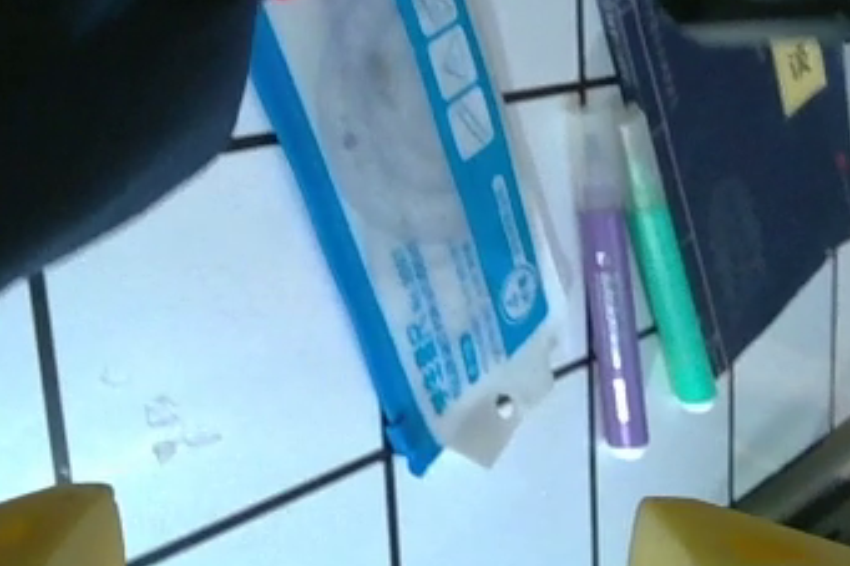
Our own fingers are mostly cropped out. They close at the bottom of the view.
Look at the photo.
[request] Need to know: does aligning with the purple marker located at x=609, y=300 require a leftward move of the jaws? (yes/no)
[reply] No.
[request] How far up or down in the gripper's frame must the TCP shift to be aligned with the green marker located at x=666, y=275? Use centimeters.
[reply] 12.4 centimeters down.
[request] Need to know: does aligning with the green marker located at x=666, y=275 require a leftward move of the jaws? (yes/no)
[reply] No.
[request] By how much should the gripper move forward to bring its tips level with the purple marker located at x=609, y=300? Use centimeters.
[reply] ~22.9 centimeters.
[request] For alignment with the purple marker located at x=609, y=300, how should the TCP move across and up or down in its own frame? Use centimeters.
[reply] 8.6 centimeters to the right / 12.3 centimeters down.
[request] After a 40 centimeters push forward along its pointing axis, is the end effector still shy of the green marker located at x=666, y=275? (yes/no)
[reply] No.
